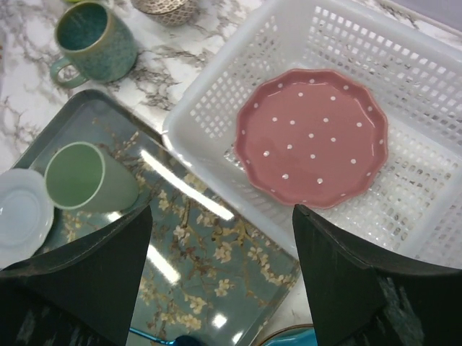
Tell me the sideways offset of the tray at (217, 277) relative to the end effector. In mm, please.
Left: 14mm
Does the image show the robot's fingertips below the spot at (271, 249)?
No
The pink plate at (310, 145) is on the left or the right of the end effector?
Right
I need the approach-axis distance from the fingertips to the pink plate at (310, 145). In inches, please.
7.5in
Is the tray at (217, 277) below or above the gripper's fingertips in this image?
Below
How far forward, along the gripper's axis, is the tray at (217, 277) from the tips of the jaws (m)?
0.054m
